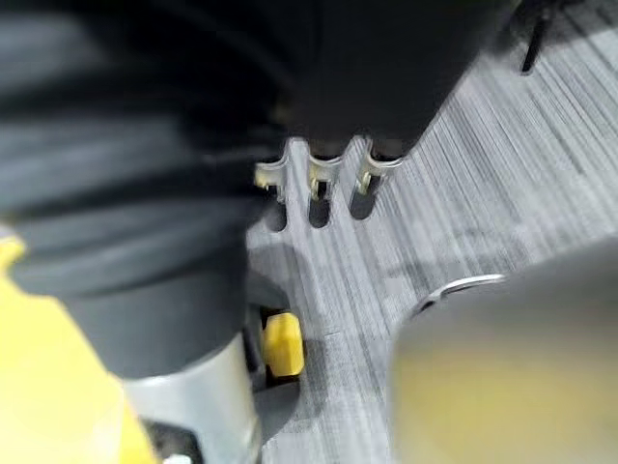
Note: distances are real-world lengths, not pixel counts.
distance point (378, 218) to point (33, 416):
0.580m.
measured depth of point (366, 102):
0.065m.
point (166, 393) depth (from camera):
0.061m.
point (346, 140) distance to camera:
0.078m.
